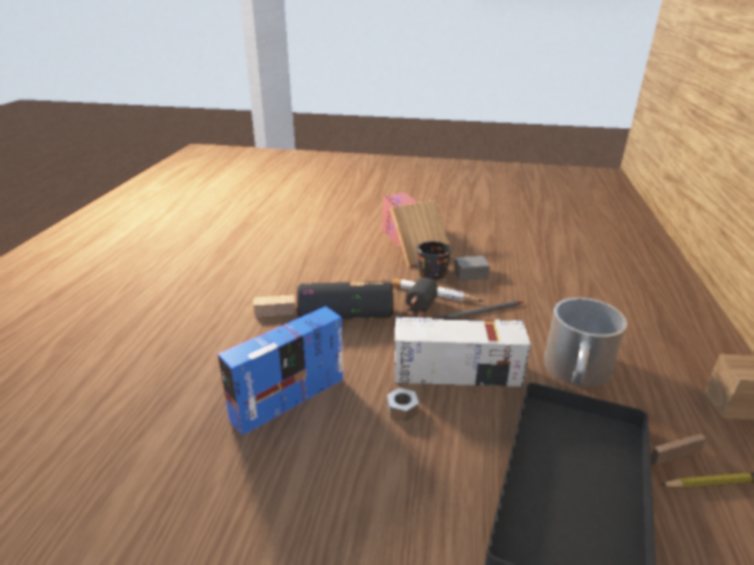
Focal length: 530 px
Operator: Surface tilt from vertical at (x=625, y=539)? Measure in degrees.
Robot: 90
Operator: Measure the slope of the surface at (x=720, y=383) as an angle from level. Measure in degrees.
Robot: 90
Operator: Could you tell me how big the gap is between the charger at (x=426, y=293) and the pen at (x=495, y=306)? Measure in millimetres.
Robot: 18
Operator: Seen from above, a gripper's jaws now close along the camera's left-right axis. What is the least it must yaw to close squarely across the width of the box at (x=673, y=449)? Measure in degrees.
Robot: 71
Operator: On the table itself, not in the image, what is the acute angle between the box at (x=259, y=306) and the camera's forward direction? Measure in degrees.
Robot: 82
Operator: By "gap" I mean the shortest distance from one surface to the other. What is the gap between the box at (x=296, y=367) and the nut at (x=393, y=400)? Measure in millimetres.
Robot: 69
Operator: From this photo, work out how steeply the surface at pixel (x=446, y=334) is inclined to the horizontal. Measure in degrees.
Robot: 2
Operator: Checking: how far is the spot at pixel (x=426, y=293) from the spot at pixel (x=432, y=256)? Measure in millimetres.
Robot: 95
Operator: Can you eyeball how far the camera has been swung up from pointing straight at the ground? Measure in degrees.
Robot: 60
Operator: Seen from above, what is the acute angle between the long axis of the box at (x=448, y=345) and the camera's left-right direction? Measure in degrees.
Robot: 2
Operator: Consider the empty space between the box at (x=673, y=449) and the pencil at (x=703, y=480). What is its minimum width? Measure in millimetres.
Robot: 22
